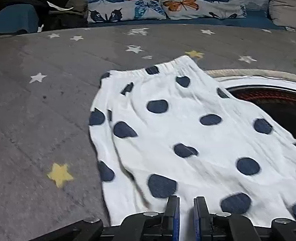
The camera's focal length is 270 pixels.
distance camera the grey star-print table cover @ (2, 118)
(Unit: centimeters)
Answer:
26.0
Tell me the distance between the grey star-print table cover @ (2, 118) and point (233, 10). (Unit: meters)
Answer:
1.791
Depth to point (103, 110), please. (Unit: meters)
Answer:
0.247
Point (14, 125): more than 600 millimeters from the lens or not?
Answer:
No
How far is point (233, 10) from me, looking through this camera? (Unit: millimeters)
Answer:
1709
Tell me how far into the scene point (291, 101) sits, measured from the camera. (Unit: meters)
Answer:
0.290
